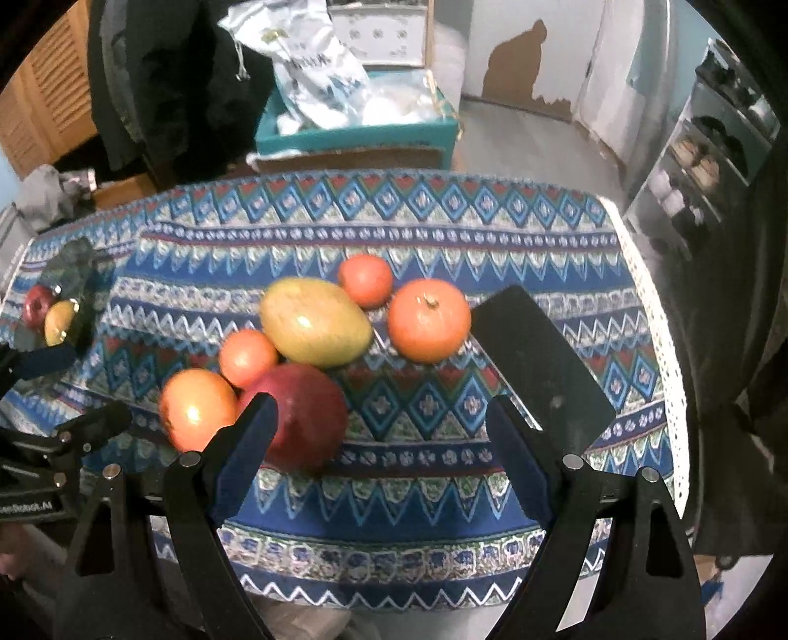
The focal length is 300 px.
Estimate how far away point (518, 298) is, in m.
0.256
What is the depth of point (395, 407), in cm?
22.3
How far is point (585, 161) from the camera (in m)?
1.038
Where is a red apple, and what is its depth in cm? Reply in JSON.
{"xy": [310, 403], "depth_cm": 16.6}
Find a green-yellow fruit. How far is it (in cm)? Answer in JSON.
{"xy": [313, 323], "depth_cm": 18.8}
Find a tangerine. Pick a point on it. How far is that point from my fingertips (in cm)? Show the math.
Where the fingertips would meet: pixel (383, 402), depth ≈ 12.9 cm
Tangerine: pixel (428, 312), depth ≈ 20.5 cm
Forward = object depth − fingertip depth = 20.5 − 12.9 = 7.6 cm
Right of the fingertips ≈ 3.1 cm
Down from the fingertips ≈ -4.1 cm
Total distance = √(forward² + right² + down²) = √(7.6² + 3.1² + (-4.1)²) = 9.2 cm
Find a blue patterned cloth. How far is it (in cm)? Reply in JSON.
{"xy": [414, 516], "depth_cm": 17.3}
